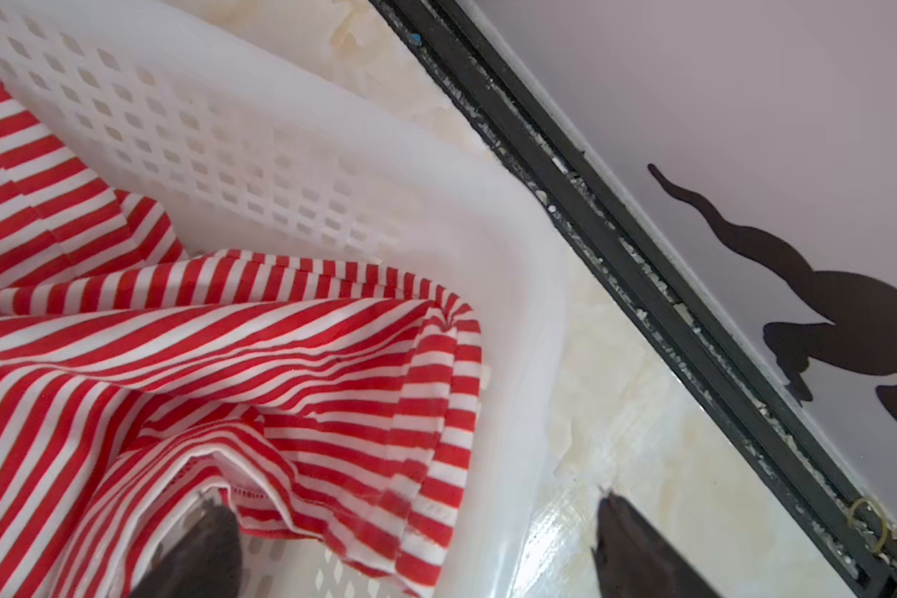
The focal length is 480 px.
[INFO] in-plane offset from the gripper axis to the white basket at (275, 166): left: 45 mm / up: 41 mm
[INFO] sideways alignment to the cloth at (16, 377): left: 130 mm
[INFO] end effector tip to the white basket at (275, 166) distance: 109 mm
